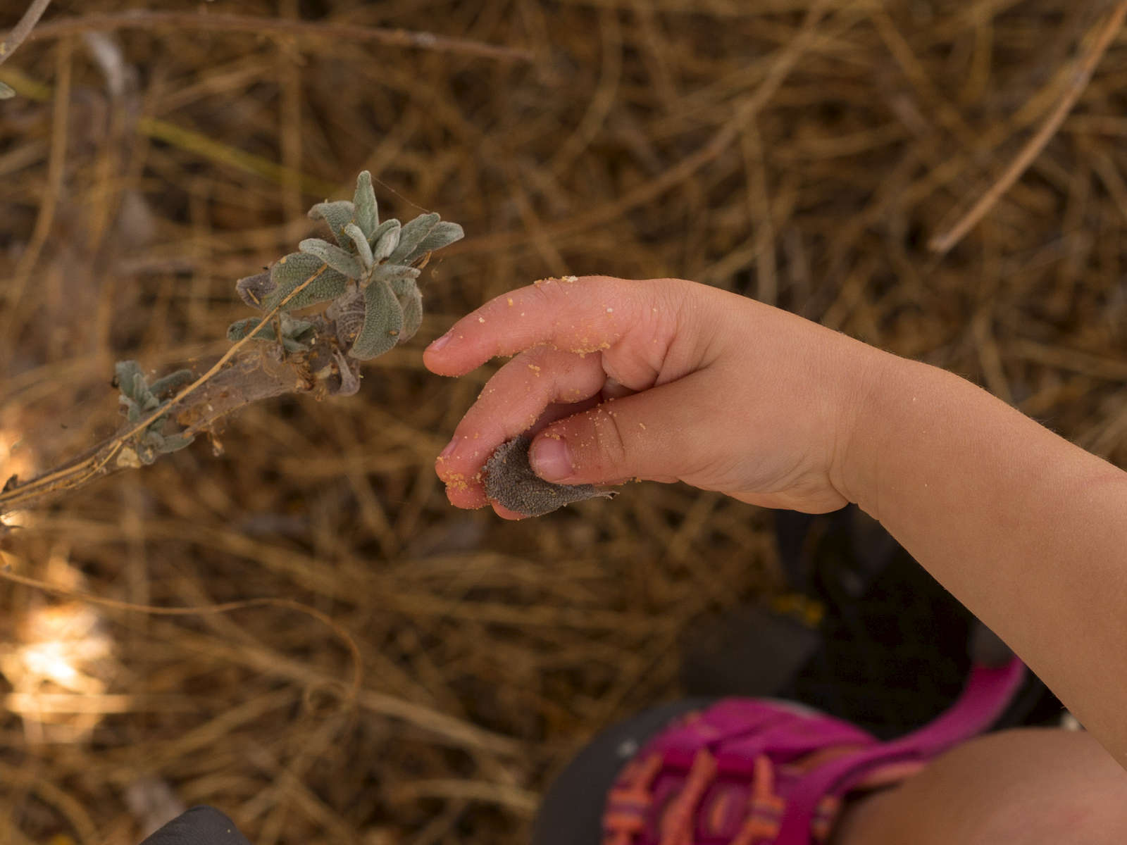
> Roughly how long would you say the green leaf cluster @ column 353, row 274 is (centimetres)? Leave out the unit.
5.8
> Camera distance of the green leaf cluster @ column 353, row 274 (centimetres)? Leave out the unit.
26.7
